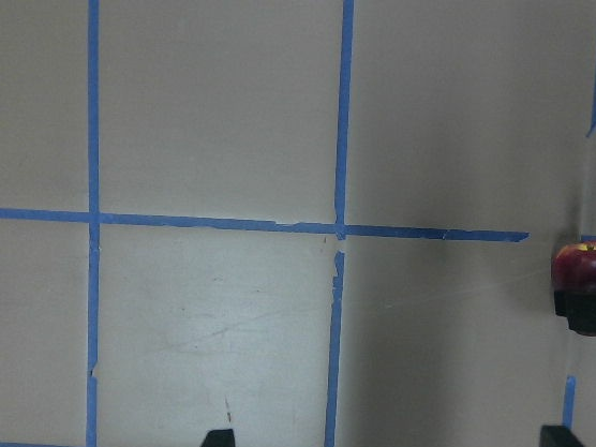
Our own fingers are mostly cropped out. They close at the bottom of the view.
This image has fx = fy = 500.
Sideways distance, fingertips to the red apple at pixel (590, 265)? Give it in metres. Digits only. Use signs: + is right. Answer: 0.194
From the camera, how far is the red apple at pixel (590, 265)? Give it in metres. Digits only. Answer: 0.425
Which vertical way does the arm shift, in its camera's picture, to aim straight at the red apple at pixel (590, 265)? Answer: up
